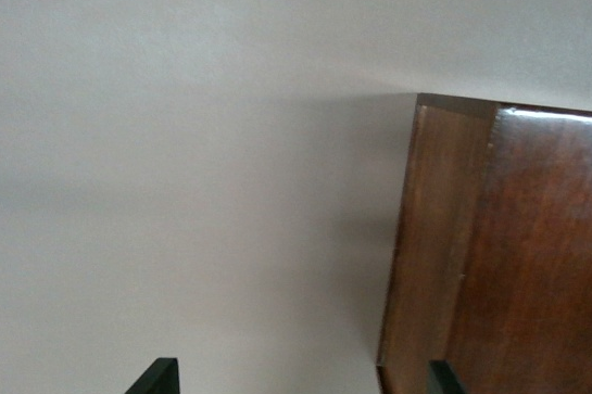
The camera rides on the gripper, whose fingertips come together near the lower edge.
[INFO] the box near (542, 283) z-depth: 28.5cm.
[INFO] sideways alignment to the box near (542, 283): 15.5cm right.
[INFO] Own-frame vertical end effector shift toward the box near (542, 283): Up.
